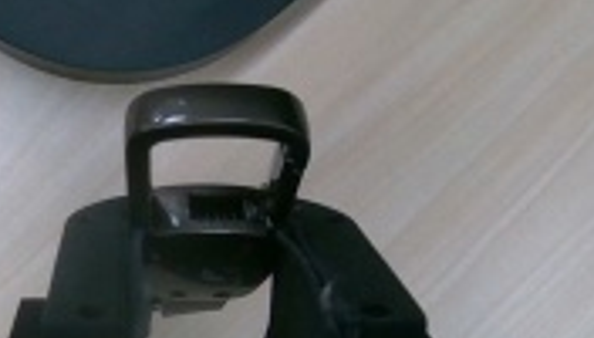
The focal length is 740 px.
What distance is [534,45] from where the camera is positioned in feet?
0.95

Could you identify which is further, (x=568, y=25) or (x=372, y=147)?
(x=568, y=25)

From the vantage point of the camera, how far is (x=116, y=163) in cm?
24.5

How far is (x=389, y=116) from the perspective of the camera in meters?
0.27

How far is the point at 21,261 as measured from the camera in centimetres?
23.4

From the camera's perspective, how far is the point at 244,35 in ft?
0.84

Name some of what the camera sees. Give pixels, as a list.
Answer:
- key fob (214, 170)

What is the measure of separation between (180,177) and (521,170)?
12.4cm

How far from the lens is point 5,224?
23.3cm

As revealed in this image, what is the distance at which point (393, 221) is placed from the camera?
0.897ft

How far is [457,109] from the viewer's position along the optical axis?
0.28 metres

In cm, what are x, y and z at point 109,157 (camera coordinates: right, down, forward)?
(-6.4, -0.4, 24.5)

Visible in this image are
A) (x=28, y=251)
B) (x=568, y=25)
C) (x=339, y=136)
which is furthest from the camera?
(x=568, y=25)

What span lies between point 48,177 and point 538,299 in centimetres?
18.2

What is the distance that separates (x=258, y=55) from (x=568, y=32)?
115mm

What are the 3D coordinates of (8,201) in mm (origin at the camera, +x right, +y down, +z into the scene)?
(-97, 10, 234)

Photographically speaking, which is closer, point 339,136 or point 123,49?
point 123,49

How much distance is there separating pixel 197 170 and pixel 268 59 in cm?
4.6
